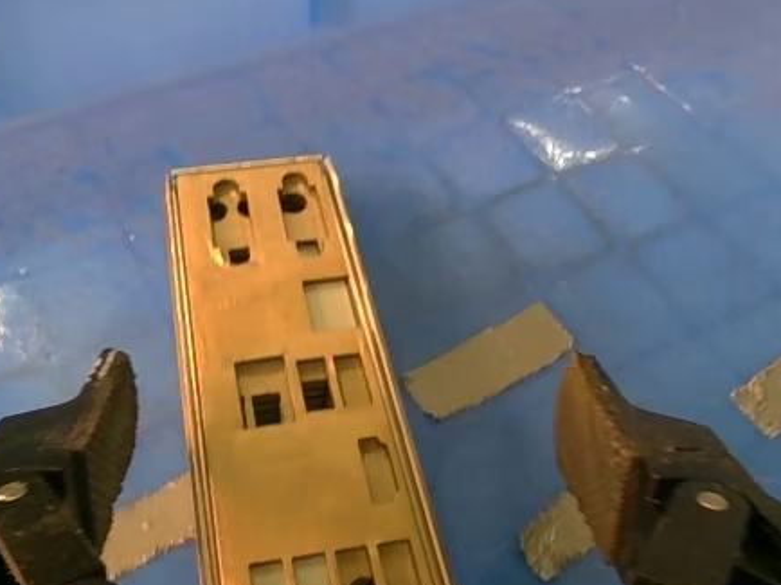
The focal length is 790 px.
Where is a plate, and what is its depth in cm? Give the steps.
Location: (312, 465)
Opposite edges: (190, 455), (408, 431)
Span in the image = sqrt((408 - 190)^2 + (455 - 431)^2) = 219 px
True span: about 4.6 cm
Distance = focal length * true span / span in the image = 790 * 4.6 / 219 = 16.6 cm
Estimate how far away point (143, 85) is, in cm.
27.5
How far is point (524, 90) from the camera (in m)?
0.27
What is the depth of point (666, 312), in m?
0.21
